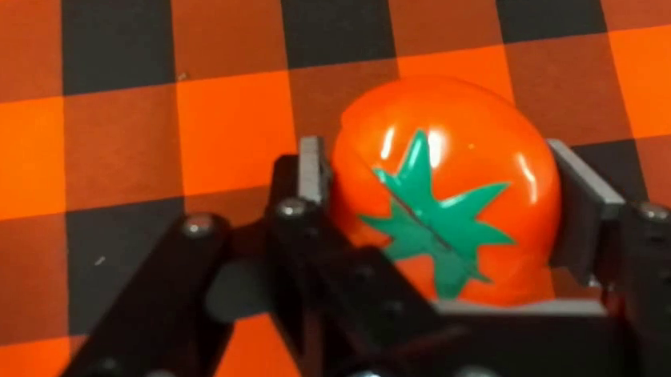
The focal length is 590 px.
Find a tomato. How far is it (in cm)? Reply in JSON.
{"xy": [447, 176], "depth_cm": 14.1}
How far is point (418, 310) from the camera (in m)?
0.089
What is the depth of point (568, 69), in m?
0.216
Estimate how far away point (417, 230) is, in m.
0.142
